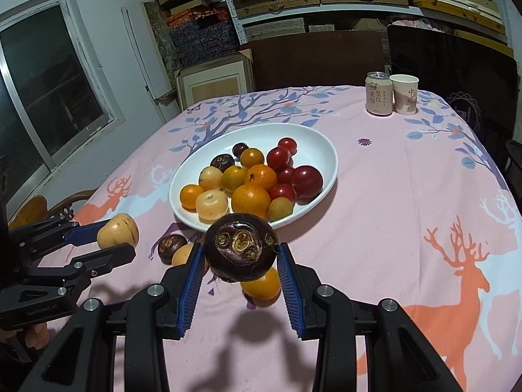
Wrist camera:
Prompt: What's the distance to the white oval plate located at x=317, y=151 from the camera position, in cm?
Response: The depth is 33 cm.

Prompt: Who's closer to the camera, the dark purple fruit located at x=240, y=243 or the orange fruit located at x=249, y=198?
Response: Going with the dark purple fruit.

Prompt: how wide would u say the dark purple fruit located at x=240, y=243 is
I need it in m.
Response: About 0.04 m, judging by the image.

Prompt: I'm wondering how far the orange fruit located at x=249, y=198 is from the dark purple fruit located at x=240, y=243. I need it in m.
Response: I get 0.14 m.

